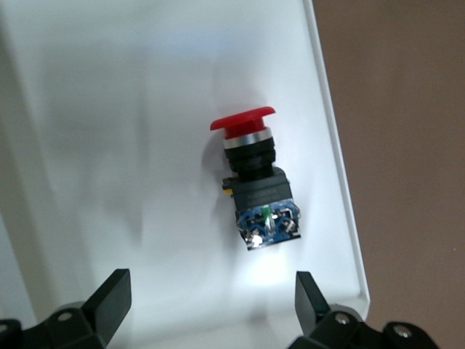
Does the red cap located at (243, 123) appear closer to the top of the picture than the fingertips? Yes.
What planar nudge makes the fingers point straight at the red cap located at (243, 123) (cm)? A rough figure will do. Right by 2 centimeters; up by 9 centimeters.
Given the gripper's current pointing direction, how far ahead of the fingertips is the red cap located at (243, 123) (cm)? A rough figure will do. 1 centimeter.
